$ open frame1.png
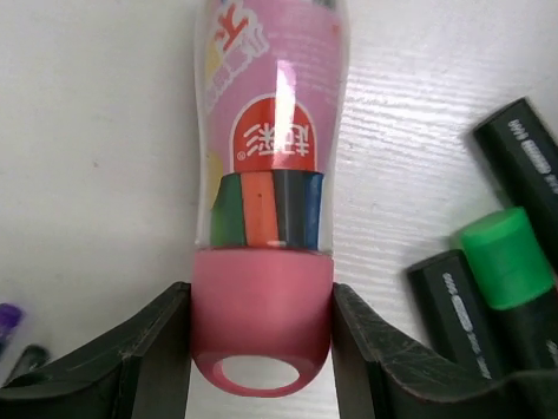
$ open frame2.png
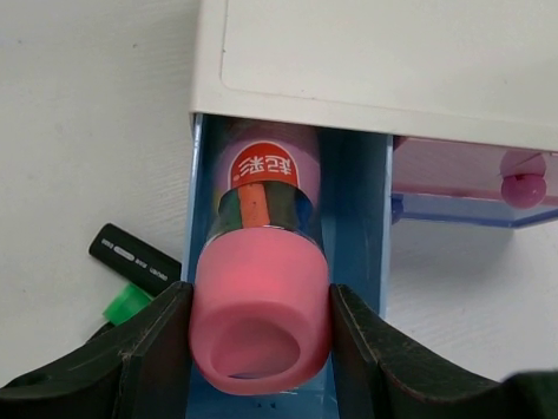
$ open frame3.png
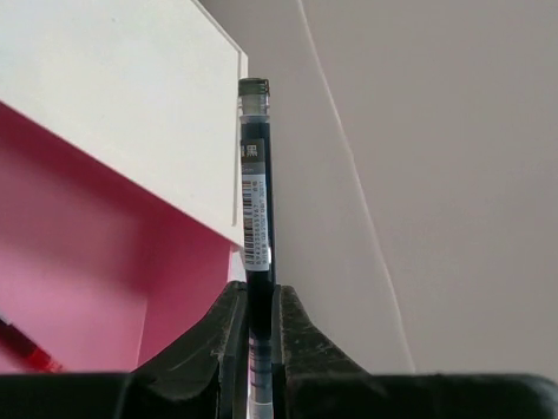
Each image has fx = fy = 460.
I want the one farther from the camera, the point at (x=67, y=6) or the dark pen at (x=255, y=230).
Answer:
point at (x=67, y=6)
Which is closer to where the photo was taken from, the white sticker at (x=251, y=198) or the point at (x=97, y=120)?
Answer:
white sticker at (x=251, y=198)
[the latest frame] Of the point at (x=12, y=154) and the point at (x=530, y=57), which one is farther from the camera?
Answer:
point at (x=530, y=57)
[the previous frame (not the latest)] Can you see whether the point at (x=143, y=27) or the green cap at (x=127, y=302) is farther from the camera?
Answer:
point at (x=143, y=27)
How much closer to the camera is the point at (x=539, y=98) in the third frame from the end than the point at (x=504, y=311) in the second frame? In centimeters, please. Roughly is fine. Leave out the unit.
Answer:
14
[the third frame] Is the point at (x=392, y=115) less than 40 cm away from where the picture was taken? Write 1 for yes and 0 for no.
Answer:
0
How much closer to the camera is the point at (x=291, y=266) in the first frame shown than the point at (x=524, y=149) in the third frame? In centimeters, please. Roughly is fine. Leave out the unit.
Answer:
37
